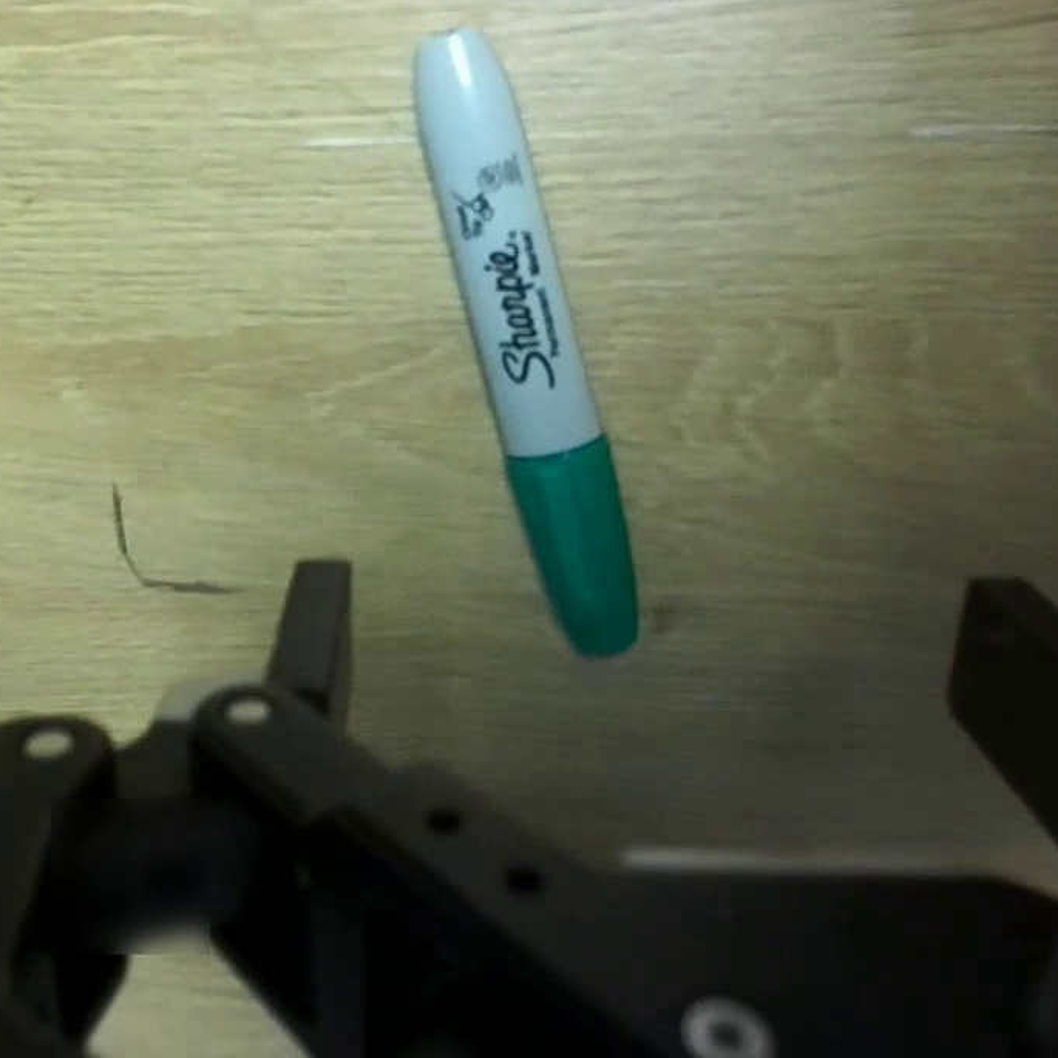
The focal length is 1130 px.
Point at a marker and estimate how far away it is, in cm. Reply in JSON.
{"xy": [474, 152], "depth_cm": 22.9}
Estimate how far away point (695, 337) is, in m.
0.250
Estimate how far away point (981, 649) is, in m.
0.153
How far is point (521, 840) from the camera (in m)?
0.091
